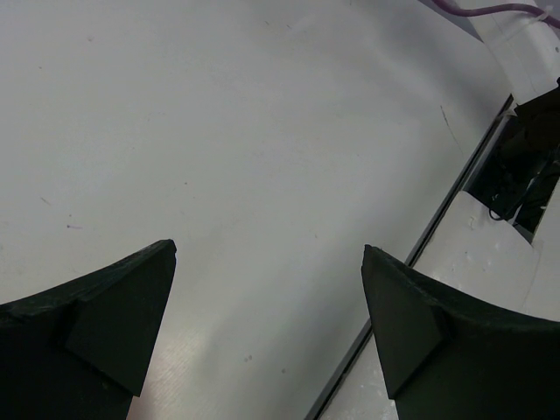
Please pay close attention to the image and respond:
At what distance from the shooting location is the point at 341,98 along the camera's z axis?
536 millimetres

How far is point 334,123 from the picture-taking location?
51.4cm

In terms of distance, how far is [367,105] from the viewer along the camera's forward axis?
540 millimetres

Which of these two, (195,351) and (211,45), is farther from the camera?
(211,45)

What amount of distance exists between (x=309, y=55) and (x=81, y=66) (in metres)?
0.342

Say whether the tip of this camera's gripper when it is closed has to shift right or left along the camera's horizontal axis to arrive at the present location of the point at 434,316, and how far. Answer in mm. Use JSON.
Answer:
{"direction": "right", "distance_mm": 42}

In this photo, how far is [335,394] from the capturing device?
1.211 ft

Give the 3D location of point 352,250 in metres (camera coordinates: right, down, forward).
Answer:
(0.092, 0.048, 0.438)

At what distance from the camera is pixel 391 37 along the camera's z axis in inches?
24.21

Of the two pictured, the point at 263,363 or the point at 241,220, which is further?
the point at 241,220

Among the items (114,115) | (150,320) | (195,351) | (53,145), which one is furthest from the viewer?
(114,115)

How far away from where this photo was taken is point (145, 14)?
53.7cm

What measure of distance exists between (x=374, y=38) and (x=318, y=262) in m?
0.429

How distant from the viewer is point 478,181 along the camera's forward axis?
1.646ft

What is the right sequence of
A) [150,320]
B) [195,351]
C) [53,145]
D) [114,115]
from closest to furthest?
[150,320] → [195,351] → [53,145] → [114,115]

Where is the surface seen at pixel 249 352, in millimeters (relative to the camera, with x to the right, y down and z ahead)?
(-33, 150, 371)

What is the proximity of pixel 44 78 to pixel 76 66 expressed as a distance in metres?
0.044

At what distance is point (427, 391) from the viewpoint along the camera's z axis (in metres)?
0.083

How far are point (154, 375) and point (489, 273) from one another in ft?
1.413

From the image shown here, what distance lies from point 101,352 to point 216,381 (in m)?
0.298

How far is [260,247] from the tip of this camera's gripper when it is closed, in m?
0.272

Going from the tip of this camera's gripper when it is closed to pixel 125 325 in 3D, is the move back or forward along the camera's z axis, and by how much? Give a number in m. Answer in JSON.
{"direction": "back", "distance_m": 0.046}

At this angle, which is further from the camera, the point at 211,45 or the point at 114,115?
the point at 211,45

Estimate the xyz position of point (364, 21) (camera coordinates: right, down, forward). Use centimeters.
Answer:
(15.4, -34.9, 62.0)

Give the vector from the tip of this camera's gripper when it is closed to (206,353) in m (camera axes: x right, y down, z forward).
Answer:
(-0.071, 0.133, 0.213)

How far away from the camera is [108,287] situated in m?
0.094

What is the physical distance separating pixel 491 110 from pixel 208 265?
538 millimetres
